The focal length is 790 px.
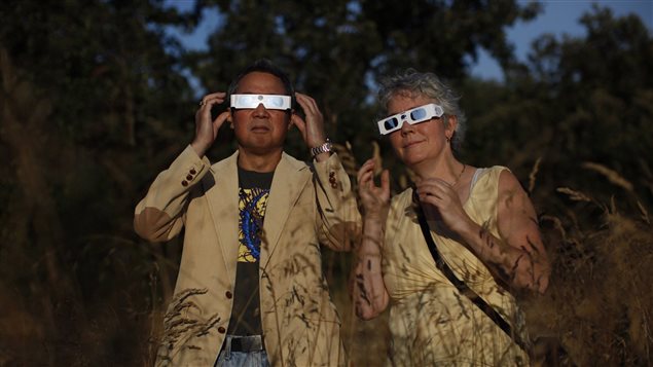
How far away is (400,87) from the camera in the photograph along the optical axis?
3.28 m

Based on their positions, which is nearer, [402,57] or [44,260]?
[44,260]

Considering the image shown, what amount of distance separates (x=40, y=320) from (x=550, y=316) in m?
2.44

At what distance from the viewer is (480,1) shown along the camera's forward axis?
12820 millimetres

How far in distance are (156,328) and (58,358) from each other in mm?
443

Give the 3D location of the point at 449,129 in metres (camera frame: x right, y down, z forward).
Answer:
(0.52, -0.23, 3.31)

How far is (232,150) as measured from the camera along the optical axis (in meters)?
10.2

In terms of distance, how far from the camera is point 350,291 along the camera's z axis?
302 cm

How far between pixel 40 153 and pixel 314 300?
3.79 metres

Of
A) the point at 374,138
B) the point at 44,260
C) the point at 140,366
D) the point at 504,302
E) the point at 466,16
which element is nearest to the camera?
the point at 504,302

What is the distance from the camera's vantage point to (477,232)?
2781 millimetres

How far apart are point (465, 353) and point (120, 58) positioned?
8.65m

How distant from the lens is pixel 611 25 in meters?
25.5

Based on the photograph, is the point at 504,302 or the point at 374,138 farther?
the point at 374,138

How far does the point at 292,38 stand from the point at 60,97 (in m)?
3.15

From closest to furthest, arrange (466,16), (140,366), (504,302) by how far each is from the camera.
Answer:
(504,302), (140,366), (466,16)

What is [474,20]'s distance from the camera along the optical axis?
12383mm

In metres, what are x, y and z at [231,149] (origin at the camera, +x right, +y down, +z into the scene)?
(-1.22, -0.44, 10.22)

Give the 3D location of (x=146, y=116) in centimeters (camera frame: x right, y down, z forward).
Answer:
(-232, -86, 1019)

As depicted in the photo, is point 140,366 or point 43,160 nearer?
point 140,366

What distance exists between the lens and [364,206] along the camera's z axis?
3.12 metres

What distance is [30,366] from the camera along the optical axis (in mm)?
3340

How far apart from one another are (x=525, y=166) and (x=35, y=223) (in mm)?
10526
